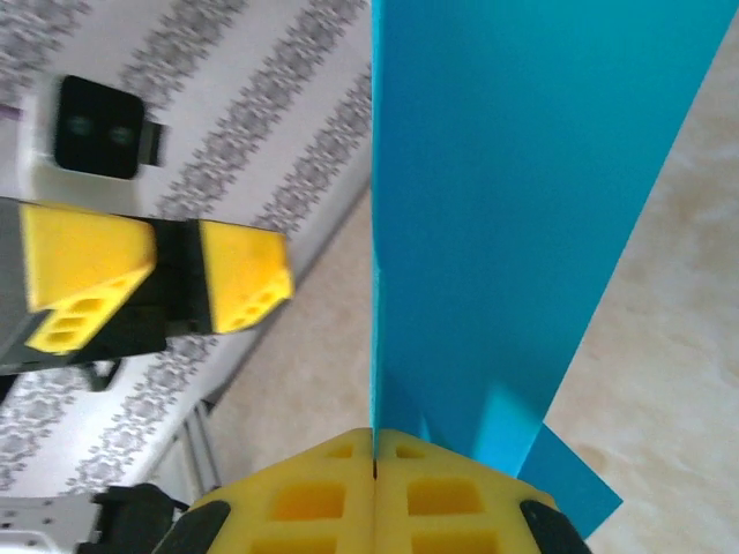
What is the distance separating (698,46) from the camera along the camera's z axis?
78 millimetres

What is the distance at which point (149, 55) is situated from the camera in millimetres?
621

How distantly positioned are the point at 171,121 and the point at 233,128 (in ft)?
0.291

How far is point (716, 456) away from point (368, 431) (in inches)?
10.38

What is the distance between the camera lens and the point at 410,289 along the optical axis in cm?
8.8

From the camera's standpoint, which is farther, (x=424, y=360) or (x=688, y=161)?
(x=688, y=161)

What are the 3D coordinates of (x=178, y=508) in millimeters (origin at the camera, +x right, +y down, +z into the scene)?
(-213, 252, 501)

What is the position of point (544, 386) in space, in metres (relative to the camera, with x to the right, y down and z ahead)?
(0.042, 0.025, 0.110)

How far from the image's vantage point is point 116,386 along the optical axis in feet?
2.317

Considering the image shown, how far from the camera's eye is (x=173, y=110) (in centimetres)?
65.0

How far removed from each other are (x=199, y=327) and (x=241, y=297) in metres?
0.041

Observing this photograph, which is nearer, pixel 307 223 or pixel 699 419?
pixel 699 419

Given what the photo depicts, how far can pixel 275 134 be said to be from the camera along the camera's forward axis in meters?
0.727

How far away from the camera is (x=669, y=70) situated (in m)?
0.079

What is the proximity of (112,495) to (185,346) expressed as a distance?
0.331m

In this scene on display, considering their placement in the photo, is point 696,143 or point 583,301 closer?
point 583,301

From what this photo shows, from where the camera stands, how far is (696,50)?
0.255ft

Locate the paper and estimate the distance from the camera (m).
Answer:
(520,208), 0.085 m
